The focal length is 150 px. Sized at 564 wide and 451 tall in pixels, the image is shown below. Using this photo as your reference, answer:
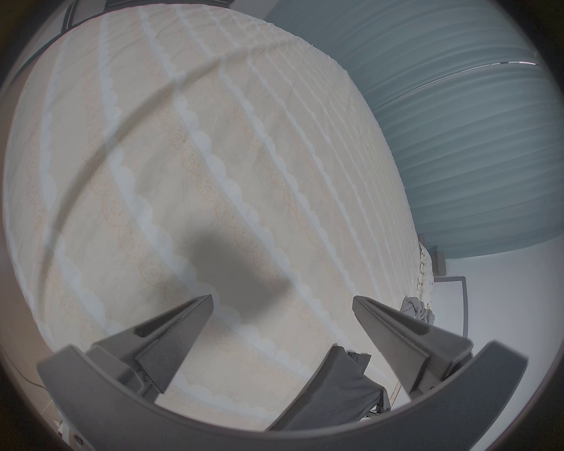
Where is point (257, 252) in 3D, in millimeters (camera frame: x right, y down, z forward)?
(-23, 26, 145)

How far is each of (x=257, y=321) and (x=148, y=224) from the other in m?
0.13

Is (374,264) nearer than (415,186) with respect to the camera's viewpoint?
Yes

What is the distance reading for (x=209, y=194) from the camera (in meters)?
0.12

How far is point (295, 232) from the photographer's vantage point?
17.9 centimetres

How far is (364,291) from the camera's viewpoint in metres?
0.27

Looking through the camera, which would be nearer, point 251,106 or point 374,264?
point 251,106

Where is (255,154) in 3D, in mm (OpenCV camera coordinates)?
(-29, -79, 160)

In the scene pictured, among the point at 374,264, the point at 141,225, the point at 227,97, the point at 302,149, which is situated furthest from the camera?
the point at 374,264

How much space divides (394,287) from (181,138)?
2.089ft

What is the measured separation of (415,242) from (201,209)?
129.6cm

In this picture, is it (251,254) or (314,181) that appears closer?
(251,254)

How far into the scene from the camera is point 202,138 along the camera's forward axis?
0.408 feet

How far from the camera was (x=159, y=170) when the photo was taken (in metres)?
0.10

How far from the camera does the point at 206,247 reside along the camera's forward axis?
0.385 feet

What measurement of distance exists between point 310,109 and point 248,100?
150 mm

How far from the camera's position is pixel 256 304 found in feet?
0.44

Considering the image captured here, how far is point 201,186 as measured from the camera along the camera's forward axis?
0.12m

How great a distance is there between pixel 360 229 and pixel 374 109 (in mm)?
1348

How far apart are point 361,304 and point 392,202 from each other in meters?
0.63

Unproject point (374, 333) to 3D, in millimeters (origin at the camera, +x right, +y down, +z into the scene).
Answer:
(50, 58, 63)

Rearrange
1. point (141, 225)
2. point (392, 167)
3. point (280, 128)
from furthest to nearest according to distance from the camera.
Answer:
point (392, 167), point (280, 128), point (141, 225)

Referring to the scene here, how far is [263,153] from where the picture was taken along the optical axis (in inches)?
6.55
